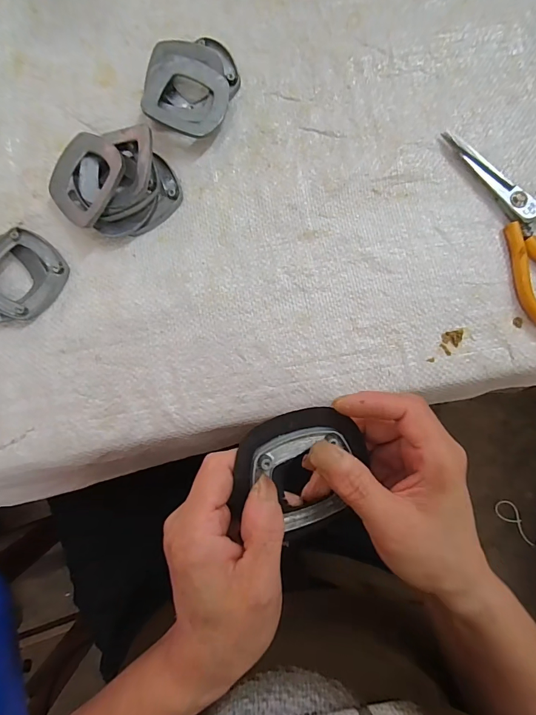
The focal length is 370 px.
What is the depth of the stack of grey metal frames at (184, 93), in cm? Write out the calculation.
Endpoints: (199, 38), (199, 138)
Actual size ≈ 7.8 cm
Size in pixels = 138 - 38 = 100 px
Distance = focal length · actual size / size in pixels = 370 · 7.8 / 100 = 28.9 cm
